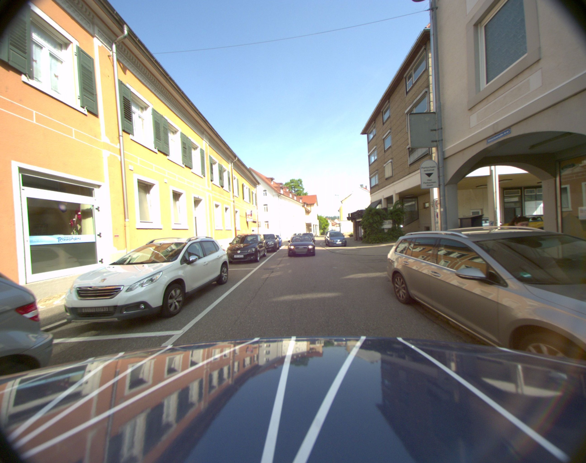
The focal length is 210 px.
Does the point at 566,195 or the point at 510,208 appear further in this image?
the point at 510,208

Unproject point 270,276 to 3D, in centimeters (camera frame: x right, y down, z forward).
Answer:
(-90, 167, 800)

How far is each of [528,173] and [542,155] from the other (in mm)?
569

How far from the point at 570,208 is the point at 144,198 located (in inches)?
555

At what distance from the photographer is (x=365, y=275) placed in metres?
7.54

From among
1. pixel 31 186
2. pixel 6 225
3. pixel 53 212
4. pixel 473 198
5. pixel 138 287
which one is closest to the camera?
pixel 138 287

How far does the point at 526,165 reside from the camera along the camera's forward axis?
19.1 feet

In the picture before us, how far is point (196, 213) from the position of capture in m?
12.7

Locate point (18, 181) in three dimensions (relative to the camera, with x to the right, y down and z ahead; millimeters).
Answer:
(-5959, -1131, 4446)

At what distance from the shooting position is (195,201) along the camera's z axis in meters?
12.6

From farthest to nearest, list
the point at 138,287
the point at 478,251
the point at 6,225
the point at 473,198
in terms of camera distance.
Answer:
the point at 473,198, the point at 6,225, the point at 138,287, the point at 478,251

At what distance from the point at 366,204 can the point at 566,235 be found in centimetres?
4653

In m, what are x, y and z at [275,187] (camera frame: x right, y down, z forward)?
(-3.52, -9.02, 39.82)

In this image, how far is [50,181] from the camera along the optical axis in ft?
16.3

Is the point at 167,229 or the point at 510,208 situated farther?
the point at 510,208

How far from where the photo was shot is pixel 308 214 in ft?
202

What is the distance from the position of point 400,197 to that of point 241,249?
20008 millimetres

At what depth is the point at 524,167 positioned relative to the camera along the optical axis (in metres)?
5.83

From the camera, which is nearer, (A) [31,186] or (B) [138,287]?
(B) [138,287]

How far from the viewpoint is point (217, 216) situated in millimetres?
15395

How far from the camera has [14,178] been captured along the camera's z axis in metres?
4.37

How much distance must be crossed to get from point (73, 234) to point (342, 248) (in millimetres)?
17398

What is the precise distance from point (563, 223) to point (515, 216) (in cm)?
2021
